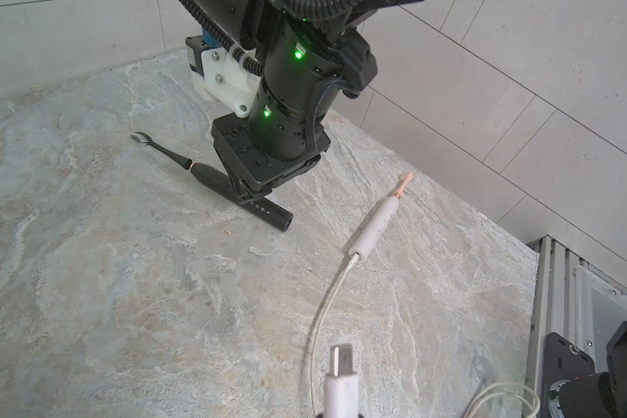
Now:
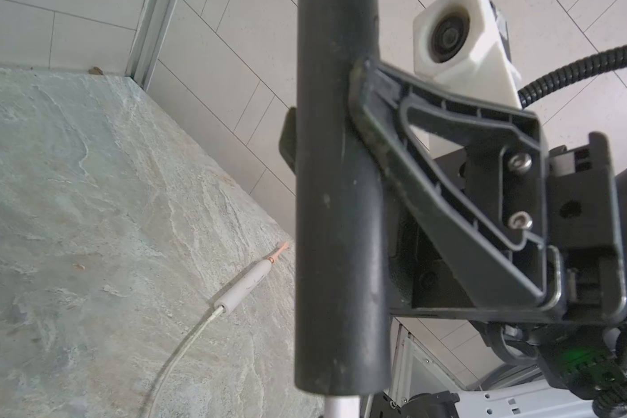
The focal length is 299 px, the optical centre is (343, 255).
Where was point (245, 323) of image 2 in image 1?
[382, 268]
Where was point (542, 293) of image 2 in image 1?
moved
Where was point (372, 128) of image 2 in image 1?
moved
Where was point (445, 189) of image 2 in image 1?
moved
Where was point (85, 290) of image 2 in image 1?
[235, 253]
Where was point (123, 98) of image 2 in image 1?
hidden
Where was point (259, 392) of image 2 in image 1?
[410, 340]
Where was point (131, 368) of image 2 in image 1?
[287, 323]
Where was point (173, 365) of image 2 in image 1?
[323, 317]
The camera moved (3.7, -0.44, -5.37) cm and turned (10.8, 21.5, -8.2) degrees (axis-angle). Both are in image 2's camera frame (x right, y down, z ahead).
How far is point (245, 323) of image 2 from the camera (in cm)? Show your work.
In image 1: (382, 268)
Lens distortion: small
With the camera's turn undone = (382, 268) rotated by (-10.8, -21.5, 8.2) degrees = (261, 325)
Shift in x = 261 - 245 = 16 px
Pixels from centre = 261 - 343 = -82 px
Depth = (focal length * move right - pixels from centre * move ahead) / shift = (299 * 3.7 - (-82) * (-5.37)) / 16 = (1106.3 - 440.34) / 16 = 665.96 / 16 = 41.6 cm
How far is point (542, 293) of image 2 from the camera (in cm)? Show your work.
In image 1: it moved, so can't triangulate
Estimated depth: about 9.7 cm
